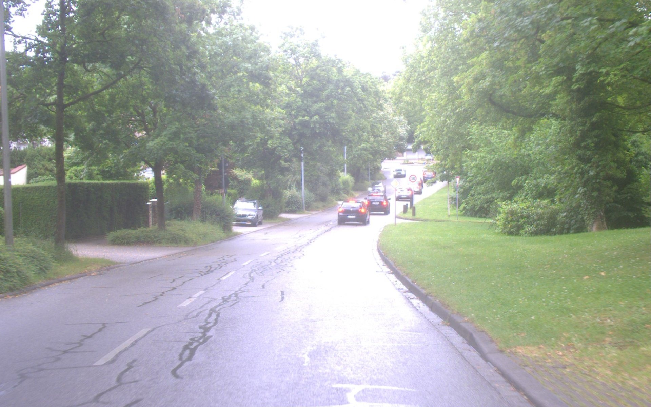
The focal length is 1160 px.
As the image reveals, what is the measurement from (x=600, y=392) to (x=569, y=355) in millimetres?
1966

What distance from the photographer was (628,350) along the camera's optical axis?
1079 centimetres

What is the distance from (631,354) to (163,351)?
4.48 m

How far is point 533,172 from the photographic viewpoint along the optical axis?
4910 cm

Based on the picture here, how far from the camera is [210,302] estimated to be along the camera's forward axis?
669 inches

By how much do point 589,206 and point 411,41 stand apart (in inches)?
1137

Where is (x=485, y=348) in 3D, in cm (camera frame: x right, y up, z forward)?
(162, -148, 1160)

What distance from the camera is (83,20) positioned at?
34098 millimetres

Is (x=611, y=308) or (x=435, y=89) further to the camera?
(x=435, y=89)

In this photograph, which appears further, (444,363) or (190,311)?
(190,311)

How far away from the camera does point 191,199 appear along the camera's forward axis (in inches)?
2176

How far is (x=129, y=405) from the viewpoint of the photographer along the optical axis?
8.43m

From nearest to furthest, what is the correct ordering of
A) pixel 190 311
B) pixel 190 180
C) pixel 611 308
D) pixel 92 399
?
1. pixel 92 399
2. pixel 611 308
3. pixel 190 311
4. pixel 190 180

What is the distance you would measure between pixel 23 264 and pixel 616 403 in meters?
15.3

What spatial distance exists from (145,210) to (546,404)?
49.2 meters

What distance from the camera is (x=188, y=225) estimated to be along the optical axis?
49.4 m

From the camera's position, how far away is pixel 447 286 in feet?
57.0

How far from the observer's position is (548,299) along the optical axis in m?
13.9

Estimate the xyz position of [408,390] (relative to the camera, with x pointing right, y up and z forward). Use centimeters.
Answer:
(68, -151, 925)

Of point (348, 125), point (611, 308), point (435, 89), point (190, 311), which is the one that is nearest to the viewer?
point (611, 308)

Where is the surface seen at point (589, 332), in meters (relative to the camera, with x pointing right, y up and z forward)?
(2.66, -1.32, 11.59)

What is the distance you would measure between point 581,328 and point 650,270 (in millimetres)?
4033
